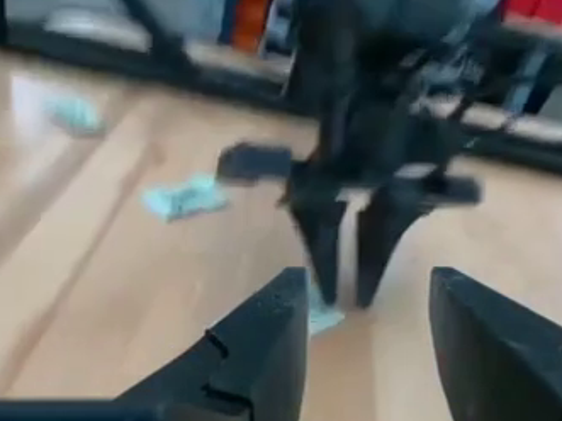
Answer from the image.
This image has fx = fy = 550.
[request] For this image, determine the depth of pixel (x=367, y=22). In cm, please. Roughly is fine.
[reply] 29 centimeters
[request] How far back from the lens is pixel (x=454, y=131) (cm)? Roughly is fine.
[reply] 32 centimeters
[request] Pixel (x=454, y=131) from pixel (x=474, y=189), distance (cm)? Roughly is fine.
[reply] 8 centimeters
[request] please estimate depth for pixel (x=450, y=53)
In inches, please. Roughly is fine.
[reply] 12 inches
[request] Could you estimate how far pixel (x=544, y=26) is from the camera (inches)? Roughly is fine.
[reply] 76 inches
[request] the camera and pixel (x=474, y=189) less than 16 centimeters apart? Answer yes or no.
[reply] no
